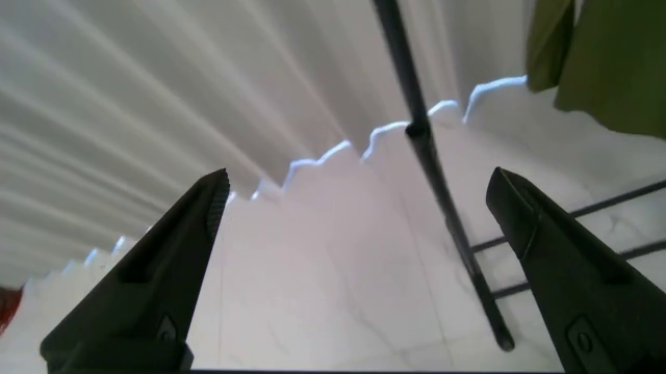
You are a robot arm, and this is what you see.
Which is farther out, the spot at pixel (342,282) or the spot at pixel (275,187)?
spot at pixel (275,187)

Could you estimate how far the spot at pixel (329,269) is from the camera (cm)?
120

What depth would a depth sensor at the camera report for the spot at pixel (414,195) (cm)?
120

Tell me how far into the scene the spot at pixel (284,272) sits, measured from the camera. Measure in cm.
127

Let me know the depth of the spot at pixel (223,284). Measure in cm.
135

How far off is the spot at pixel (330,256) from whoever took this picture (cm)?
122

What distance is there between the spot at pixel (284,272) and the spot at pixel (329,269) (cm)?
18

